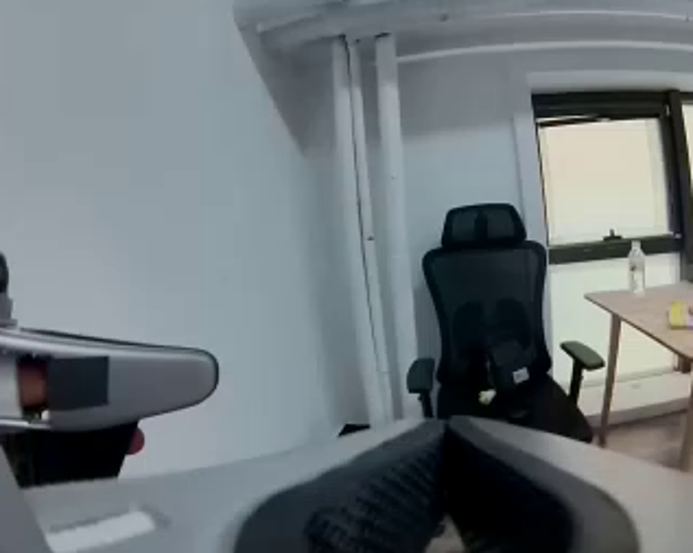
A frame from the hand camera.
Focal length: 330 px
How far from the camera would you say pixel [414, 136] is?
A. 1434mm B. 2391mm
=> A. 1434mm
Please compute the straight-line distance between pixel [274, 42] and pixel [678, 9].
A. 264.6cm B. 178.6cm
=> B. 178.6cm
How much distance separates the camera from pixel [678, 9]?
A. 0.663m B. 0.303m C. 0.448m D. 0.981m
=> A. 0.663m
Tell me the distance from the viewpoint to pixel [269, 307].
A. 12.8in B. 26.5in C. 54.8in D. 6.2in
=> C. 54.8in
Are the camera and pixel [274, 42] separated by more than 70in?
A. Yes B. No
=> B. No
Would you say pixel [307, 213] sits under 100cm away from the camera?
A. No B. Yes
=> A. No
